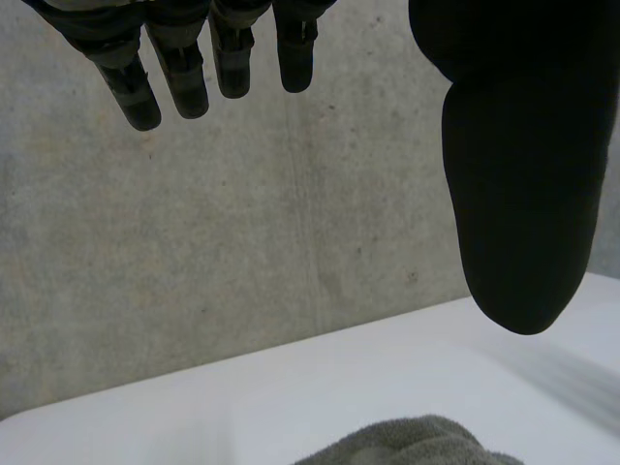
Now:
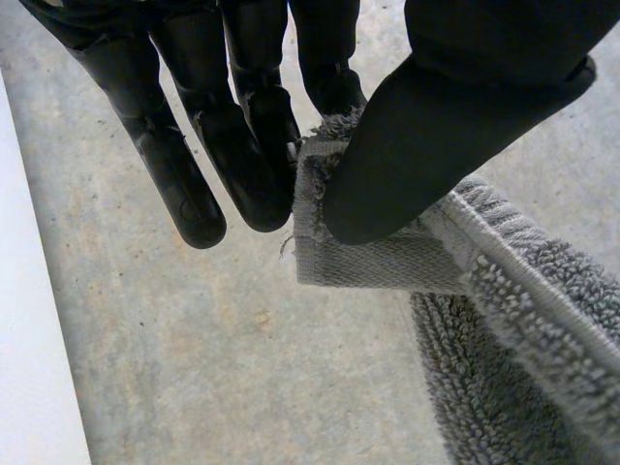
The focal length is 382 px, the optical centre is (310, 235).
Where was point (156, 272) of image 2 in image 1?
[15, 50]
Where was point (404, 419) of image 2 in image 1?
[272, 262]
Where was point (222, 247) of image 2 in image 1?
hidden
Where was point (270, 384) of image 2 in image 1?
[143, 204]
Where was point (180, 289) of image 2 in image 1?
[47, 79]
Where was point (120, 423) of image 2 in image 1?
out of view
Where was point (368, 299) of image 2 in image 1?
[263, 143]
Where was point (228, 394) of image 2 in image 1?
[95, 206]
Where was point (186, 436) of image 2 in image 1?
[43, 238]
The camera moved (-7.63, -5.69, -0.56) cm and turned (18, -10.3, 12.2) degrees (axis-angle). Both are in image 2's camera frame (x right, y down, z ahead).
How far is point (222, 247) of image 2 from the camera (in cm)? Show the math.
Same point in image 1: hidden, so can't triangulate
Depth ≈ 68.3 cm
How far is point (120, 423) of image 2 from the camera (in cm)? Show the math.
Same point in image 1: out of view, so can't triangulate
Depth ≈ 60.8 cm
